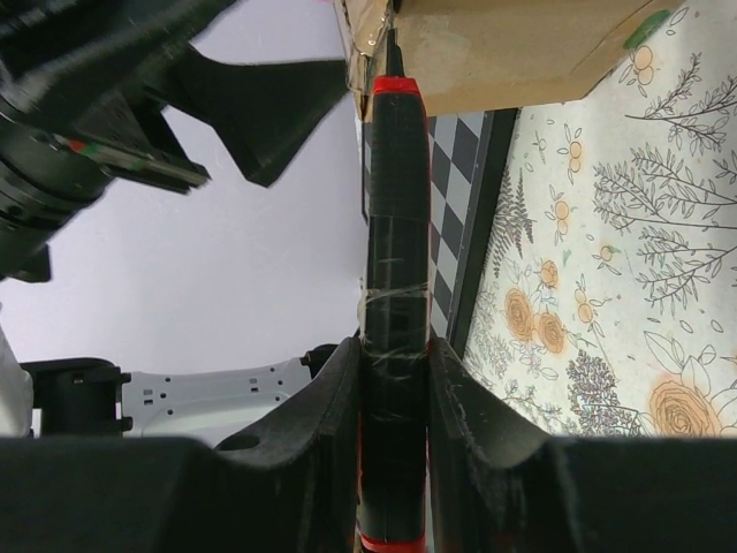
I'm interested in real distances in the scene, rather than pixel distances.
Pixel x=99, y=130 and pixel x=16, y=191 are seven centimetres apart.
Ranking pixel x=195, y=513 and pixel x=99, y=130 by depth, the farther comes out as pixel x=99, y=130.
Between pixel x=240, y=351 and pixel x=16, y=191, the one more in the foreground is pixel x=16, y=191.
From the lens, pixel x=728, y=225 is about eighteen centimetres away.
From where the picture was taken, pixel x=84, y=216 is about seventy-nine centimetres away.
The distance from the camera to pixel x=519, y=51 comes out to nineteen centimetres.
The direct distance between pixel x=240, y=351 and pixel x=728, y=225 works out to eighty-three centimetres.
